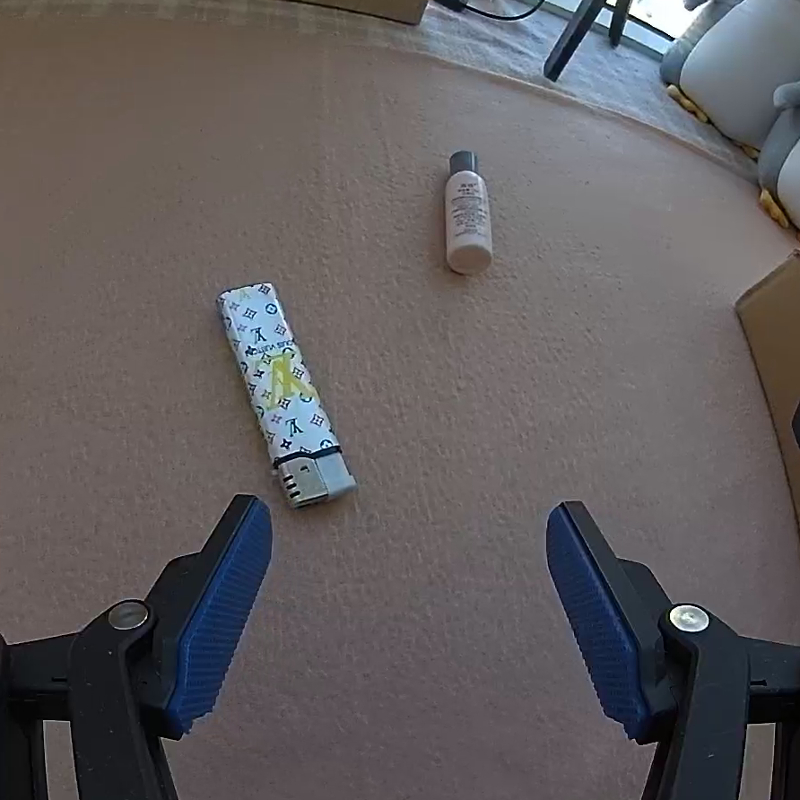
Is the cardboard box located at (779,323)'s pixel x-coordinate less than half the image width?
No
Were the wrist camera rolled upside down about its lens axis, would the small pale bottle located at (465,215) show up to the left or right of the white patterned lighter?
Left
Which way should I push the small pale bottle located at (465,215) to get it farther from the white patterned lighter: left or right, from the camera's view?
Right
